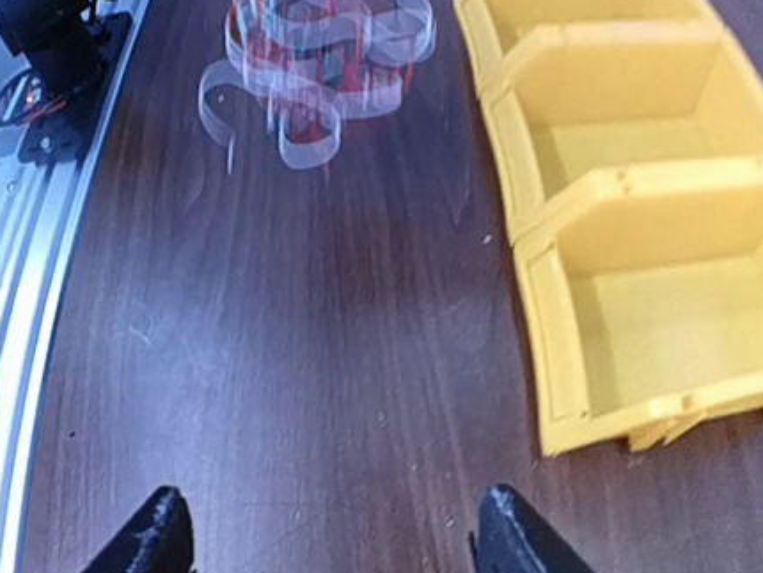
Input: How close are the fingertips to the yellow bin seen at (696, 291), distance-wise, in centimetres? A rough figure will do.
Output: About 31 centimetres
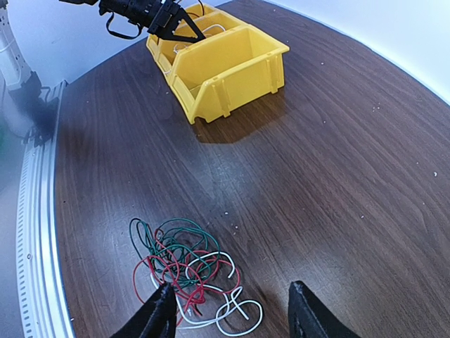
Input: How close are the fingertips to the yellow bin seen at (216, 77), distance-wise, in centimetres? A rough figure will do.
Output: About 28 centimetres
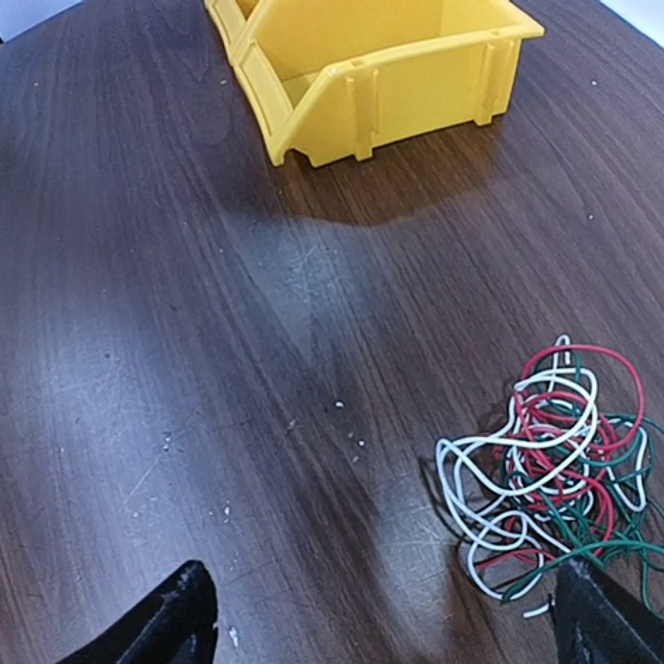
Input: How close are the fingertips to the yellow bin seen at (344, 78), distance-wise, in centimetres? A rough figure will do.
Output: About 23 centimetres
